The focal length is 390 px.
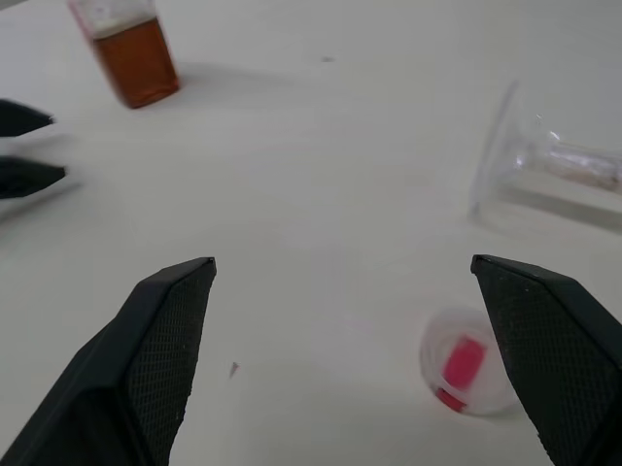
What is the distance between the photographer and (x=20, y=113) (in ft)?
0.920

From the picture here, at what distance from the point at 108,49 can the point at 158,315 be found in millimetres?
301

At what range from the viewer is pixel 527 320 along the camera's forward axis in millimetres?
79

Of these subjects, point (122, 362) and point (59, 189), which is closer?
point (122, 362)

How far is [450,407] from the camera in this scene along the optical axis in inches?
5.74

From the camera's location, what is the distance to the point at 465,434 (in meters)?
0.136

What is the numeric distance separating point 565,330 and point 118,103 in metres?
0.373

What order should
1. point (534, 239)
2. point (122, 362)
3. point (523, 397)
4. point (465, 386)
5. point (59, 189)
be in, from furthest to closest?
point (59, 189) > point (534, 239) > point (465, 386) > point (523, 397) > point (122, 362)

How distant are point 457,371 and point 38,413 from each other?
0.147m

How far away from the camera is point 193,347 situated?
0.085 meters

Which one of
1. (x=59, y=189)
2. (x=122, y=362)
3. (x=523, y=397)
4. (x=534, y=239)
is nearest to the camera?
(x=122, y=362)

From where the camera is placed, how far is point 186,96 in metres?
0.336

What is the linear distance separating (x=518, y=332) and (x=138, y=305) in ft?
0.259

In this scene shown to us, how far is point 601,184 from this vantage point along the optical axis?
185 mm

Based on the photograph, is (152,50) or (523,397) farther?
(152,50)

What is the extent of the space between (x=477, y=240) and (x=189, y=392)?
17.0 centimetres

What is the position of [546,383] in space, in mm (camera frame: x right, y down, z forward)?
(46, 29, 72)

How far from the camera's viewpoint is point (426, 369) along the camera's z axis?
0.158m

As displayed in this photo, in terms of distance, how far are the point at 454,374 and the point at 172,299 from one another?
5.01 inches

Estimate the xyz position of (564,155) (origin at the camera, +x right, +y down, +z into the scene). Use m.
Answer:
(0.129, -0.039, 0.188)

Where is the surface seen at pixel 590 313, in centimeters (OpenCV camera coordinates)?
(5.1, 1.4, 6.7)

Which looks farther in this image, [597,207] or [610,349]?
[597,207]

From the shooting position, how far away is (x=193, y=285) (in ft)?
0.283
